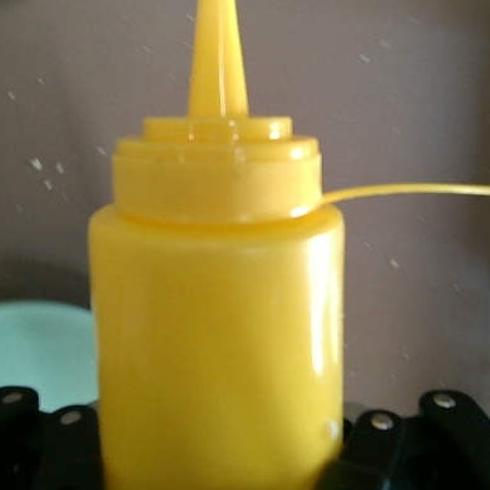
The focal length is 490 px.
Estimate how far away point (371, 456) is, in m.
0.098
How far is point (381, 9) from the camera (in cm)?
33.8
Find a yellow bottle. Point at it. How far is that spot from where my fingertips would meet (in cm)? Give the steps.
Where the fingertips would meet: pixel (238, 373), depth ≈ 16.4 cm
Yellow bottle: pixel (214, 247), depth ≈ 7.7 cm
Ahead = object depth − fingertip depth = 7.7 − 16.4 = -8.7 cm
Right of the fingertips ≈ 0.2 cm
Down from the fingertips ≈ -5.2 cm
Total distance = √(ahead² + right² + down²) = √((-8.7)² + 0.2² + (-5.2)²) = 10.1 cm
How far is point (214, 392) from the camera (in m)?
0.082
